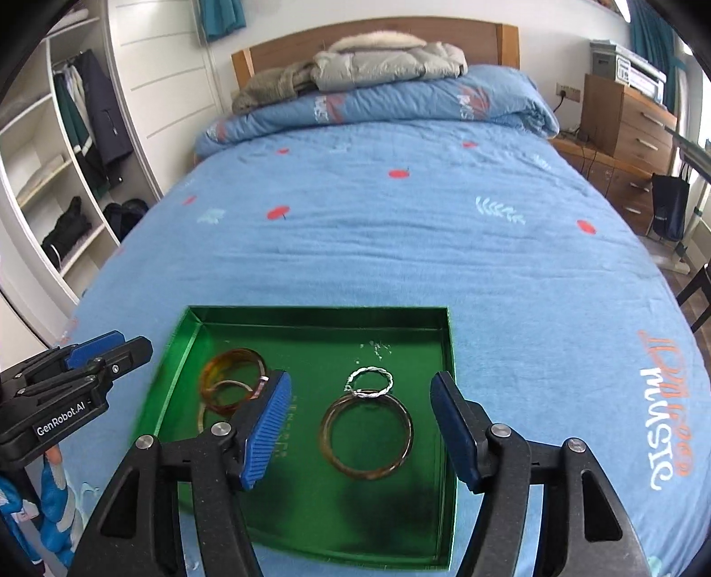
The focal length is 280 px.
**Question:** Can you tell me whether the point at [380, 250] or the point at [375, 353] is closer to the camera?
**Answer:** The point at [375, 353].

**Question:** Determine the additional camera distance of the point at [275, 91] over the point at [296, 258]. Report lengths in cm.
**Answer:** 49.7cm.

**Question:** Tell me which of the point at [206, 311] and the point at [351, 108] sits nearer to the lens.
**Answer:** The point at [206, 311].

